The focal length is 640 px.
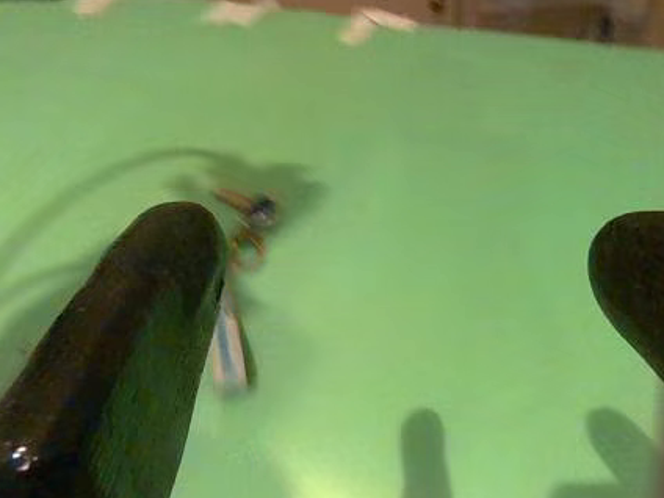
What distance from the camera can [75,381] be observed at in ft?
0.211

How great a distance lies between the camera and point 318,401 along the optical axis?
0.291 m

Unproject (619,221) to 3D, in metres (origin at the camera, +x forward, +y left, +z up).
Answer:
(0.095, -0.044, 0.004)

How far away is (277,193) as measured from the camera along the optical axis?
38.0cm

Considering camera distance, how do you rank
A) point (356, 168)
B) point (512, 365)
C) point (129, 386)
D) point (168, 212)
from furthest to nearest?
point (356, 168)
point (512, 365)
point (168, 212)
point (129, 386)

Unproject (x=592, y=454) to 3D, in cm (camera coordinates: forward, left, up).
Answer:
(25.8, -10.7, -8.4)

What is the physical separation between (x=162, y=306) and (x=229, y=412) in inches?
9.02

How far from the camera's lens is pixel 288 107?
43.8 centimetres

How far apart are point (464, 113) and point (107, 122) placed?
0.243 meters

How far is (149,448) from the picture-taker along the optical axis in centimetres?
7.5

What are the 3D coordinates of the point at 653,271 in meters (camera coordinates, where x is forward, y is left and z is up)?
(0.084, -0.044, -0.003)

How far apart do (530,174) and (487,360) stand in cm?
13.0

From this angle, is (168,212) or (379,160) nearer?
(168,212)

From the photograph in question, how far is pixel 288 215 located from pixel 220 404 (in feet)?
0.382

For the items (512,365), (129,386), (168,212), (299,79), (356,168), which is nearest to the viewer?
(129,386)

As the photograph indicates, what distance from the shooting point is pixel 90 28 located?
536mm

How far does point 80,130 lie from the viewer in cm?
43.8

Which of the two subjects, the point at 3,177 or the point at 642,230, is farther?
the point at 3,177

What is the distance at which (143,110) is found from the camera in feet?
1.463

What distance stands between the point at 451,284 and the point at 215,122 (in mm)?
205

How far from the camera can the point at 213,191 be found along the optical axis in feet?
1.266

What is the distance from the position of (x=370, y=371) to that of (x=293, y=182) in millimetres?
137

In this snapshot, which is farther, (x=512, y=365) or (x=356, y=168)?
(x=356, y=168)
